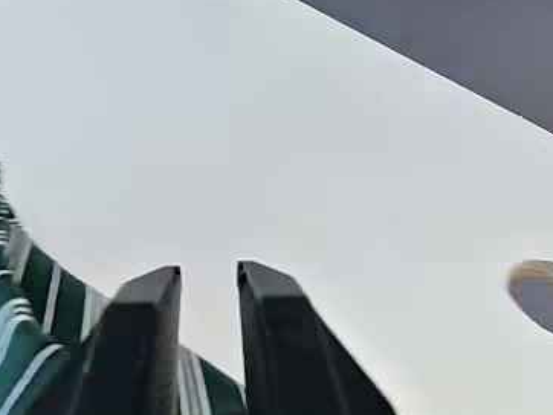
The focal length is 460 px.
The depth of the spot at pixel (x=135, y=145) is 12 inches.
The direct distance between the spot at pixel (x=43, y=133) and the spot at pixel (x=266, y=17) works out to 10 inches.
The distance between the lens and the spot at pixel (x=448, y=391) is 8 inches.
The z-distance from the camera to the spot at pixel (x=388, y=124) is 14 inches.
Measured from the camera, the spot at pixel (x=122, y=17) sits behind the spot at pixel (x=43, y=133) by 5 inches.
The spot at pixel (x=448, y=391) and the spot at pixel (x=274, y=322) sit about 7 inches from each other.
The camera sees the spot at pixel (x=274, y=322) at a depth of 3 inches.
